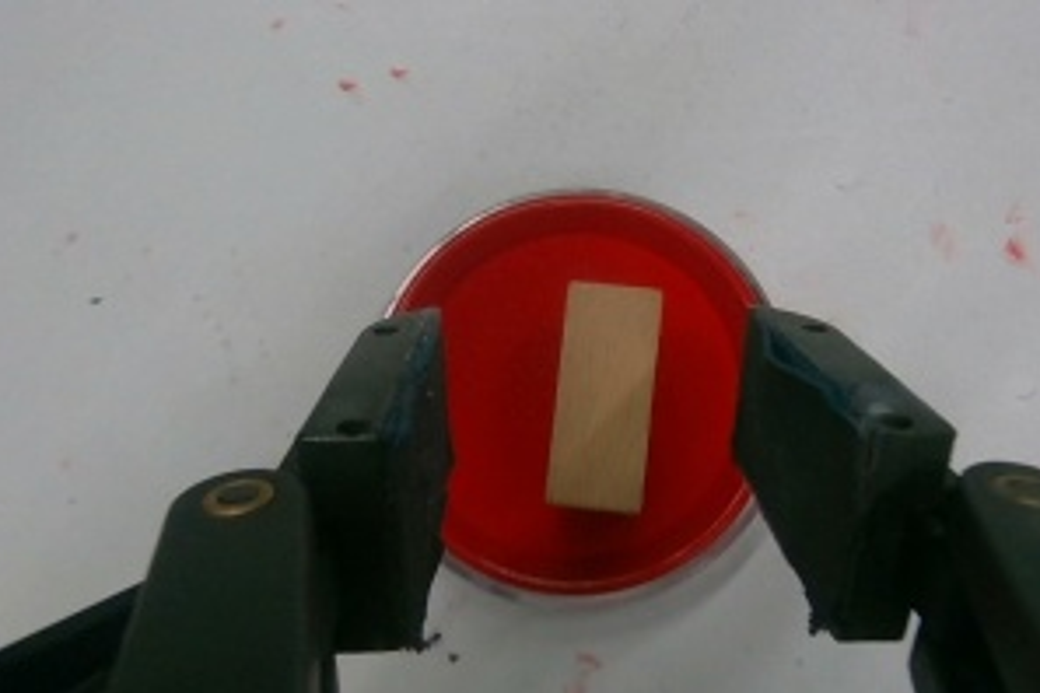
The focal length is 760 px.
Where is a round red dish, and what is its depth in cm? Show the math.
Position in the image: (502, 351)
Endpoints: (553, 197), (639, 583)
Size in the image = √((639 − 553)² + (583 − 197)²) = 395 px
Actual size ≈ 7.4 cm
Distance from the camera = focal length × actual size ÷ size in the image = 760 × 7.4 ÷ 395 = 14.2 cm
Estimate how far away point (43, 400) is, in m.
0.165
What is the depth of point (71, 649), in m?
0.067
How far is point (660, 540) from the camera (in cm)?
13.9
